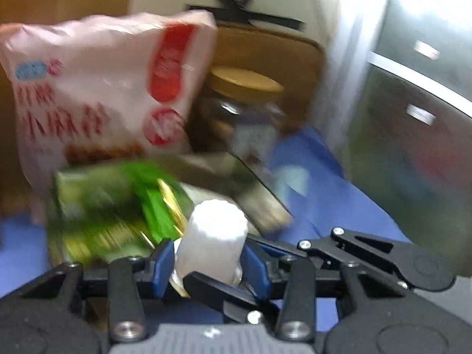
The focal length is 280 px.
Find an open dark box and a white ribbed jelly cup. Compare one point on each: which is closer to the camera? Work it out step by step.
Open dark box: pixel (243, 180), depth: about 30.7 cm
White ribbed jelly cup: pixel (211, 241), depth: about 13.2 cm
Comparison: 13.2 < 30.7
Closer: white ribbed jelly cup
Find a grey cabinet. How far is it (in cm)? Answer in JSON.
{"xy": [433, 146], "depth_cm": 38.3}
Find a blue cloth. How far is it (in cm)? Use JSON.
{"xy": [319, 192], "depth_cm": 42.0}
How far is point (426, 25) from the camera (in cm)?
33.2
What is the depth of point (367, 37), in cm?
43.2
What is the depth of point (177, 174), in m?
0.312
